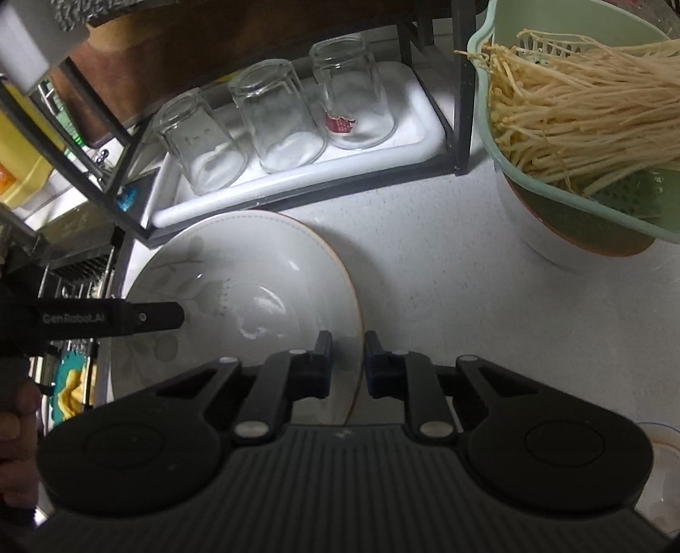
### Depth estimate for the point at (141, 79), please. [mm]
Somewhere near 207 mm.

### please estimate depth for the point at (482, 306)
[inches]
Approximately 7.0 in.

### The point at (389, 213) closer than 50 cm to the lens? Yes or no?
Yes

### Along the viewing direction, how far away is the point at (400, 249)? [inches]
Close to 8.2 in.

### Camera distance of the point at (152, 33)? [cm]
17.4 cm from the camera.

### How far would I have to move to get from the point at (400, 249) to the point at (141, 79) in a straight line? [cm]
Close to 27.2 cm.

